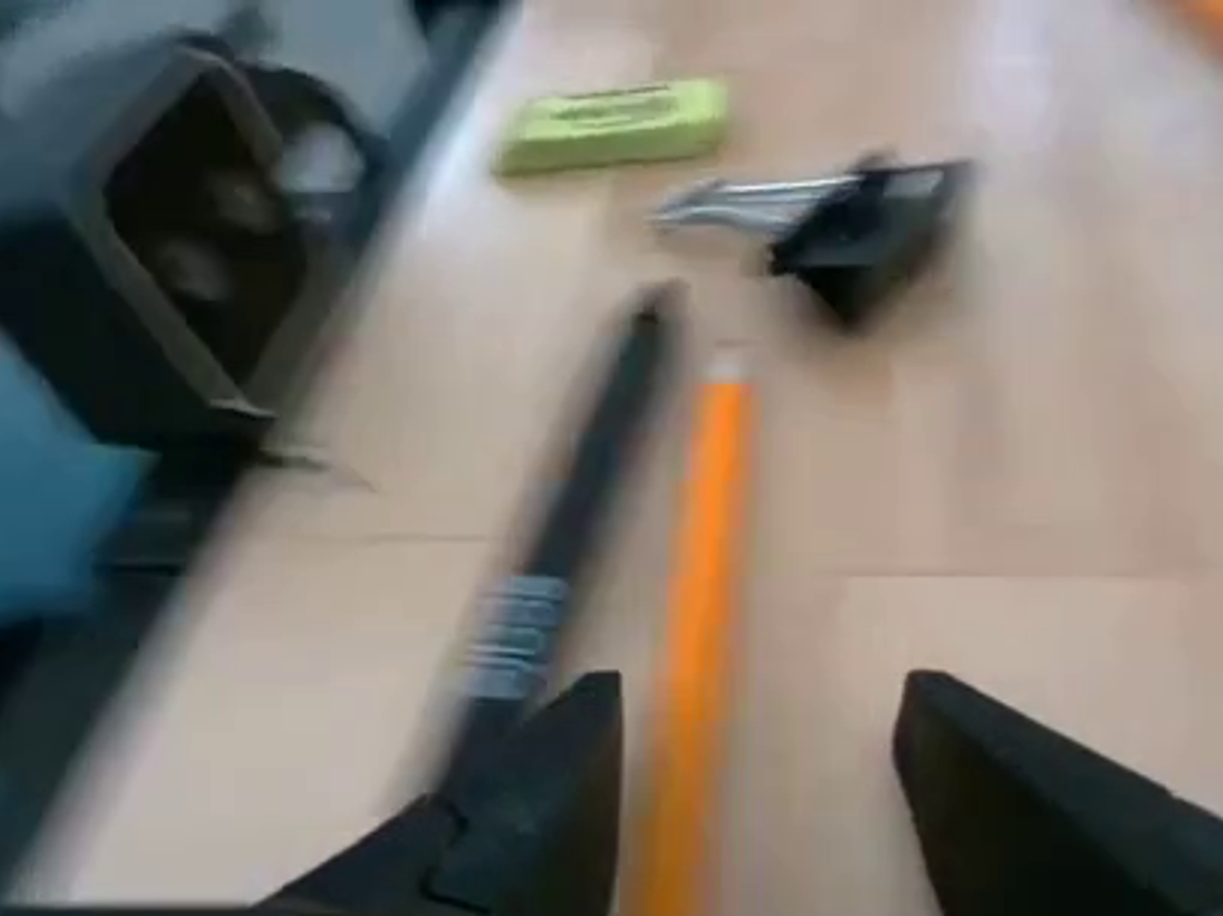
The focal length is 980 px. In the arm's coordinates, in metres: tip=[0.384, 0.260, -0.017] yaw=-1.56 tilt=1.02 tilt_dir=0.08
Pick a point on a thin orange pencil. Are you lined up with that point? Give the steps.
Thin orange pencil: pixel (674, 692)
Where the gripper would land if lowered vertically: (765, 708)
Gap right in the image ≈ -0.009 m
Gap up in the image ≈ 0.001 m
Image right, in the arm's axes = (cos(yaw), sin(yaw)) = (cos(-1.56), sin(-1.56)) = (0.011, -1.000)
Image up, in the arm's axes = (-sin(yaw), cos(yaw)) = (1.000, 0.011)
Move = gap right × image right + gap up × image up = -0.009 × (0.011, -1.000) + 0.001 × (1.000, 0.011) = (0.001, 0.009) m
Target = tip + move = (0.384, 0.260) + (0.001, 0.009) = (0.385, 0.269) m
Length of the move = √(0.001² + 0.009²) = 0.009 m
Lined up (within 0.02 m)? 0.009 < 0.02, so yes
